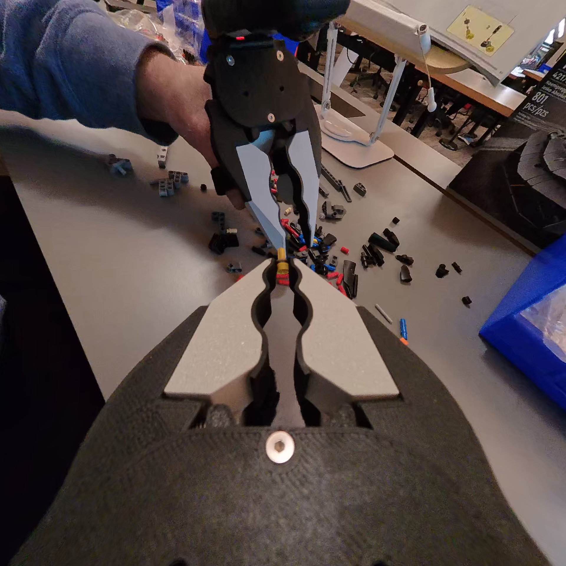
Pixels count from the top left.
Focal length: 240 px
[request] Can you tell how far the point at (172, 342) is from the camera?
[reply] About 0.078 m.
[request] Estimate the camera's range to the point at (330, 52).
[reply] Roughly 0.432 m.
[request] please estimate depth for the point at (243, 383)
[reply] The point at (243, 383) sits about 0.067 m away.
